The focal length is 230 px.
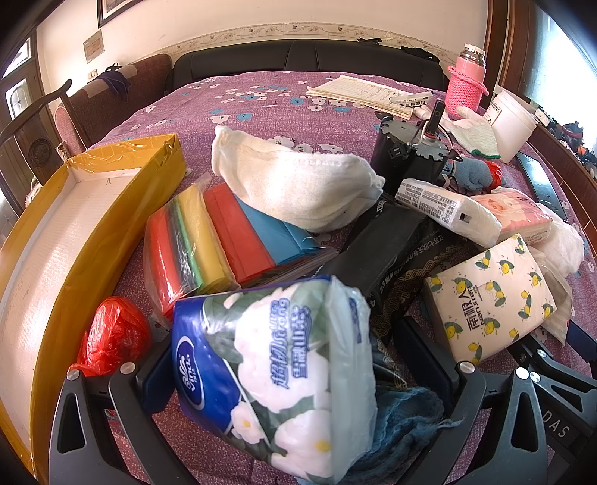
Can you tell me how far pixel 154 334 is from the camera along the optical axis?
10.4 centimetres

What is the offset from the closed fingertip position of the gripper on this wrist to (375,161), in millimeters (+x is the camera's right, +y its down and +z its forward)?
(61, -104, 30)

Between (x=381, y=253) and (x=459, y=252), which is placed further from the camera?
(x=459, y=252)

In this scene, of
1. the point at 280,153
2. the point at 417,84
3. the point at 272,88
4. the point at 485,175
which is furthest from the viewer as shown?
the point at 417,84

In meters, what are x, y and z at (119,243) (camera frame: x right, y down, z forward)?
(-0.122, -0.005, 0.122)

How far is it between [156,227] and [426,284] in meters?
0.159

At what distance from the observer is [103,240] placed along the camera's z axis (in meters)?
0.108

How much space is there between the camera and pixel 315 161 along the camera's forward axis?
0.304 ft

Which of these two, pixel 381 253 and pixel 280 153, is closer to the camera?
pixel 381 253

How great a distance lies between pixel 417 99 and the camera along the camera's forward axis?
0.991 ft

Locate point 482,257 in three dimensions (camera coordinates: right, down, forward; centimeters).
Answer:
(9.9, 0.4, 9.3)

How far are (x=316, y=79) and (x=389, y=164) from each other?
432 millimetres

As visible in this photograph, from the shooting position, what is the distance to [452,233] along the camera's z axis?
4.39 inches

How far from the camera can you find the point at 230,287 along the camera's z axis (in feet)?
0.331

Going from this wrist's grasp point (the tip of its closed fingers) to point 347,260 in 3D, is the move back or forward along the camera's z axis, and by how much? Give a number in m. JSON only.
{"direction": "back", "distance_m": 0.042}

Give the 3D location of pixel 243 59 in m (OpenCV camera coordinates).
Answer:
(-0.333, -1.179, 1.016)

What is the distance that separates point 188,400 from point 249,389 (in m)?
0.039

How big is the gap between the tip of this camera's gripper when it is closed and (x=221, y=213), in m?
0.074

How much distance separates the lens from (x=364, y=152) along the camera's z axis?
0.210 m

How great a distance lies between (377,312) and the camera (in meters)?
0.096

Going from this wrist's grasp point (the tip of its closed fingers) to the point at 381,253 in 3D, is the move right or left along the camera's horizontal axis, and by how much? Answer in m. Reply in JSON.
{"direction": "right", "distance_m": 0.033}

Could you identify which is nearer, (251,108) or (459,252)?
(459,252)

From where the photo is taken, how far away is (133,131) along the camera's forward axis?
29.9cm

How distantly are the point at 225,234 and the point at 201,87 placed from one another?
55.4 cm

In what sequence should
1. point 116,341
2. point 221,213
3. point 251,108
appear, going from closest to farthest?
point 116,341 → point 221,213 → point 251,108

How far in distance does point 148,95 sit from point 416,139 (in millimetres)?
1675

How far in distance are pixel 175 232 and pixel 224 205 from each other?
3.5 cm
